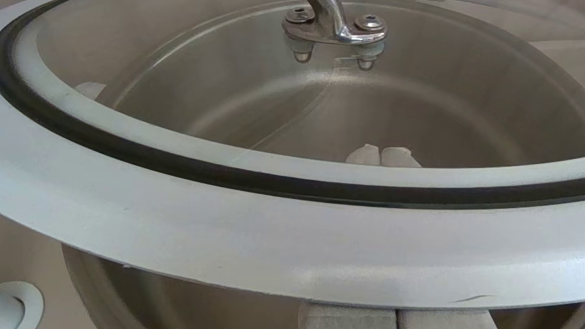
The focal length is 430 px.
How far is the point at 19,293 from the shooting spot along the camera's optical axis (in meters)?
0.338

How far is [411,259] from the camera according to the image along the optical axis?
0.080 m

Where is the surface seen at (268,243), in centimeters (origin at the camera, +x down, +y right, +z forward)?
(1.6, -0.4, 8.3)

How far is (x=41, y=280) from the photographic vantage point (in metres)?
0.346

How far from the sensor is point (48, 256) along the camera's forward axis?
35.9 cm

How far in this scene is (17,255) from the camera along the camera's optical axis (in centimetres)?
36.2

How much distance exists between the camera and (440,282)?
0.255 feet

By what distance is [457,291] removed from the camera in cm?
7.7

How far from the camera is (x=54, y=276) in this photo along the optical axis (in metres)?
0.347

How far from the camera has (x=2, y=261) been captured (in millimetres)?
359

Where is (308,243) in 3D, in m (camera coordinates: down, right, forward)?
(0.016, 0.003, 0.083)
